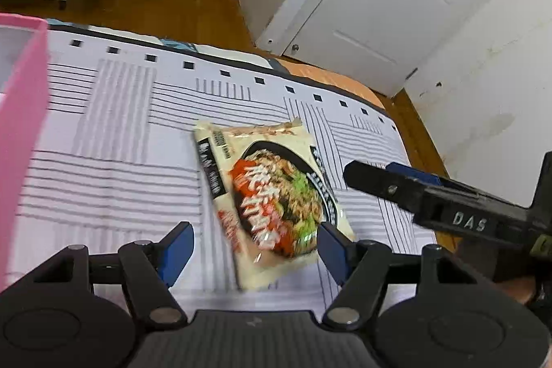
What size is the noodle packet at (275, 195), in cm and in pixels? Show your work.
Physical size ≈ 15.8 cm
Opposite edges: (254, 126), (298, 268)
Size in the image = √((298 − 254)² + (268 − 126)²) = 149 px
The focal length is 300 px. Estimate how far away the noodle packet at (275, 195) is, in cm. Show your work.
Depth = focal length × physical size / size in the image = 300 × 15.8 / 149 = 31.8 cm
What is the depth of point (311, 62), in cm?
143.5
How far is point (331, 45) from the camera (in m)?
1.358
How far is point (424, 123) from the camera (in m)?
1.563
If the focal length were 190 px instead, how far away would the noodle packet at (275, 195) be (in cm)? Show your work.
Depth = focal length × physical size / size in the image = 190 × 15.8 / 149 = 20.1 cm
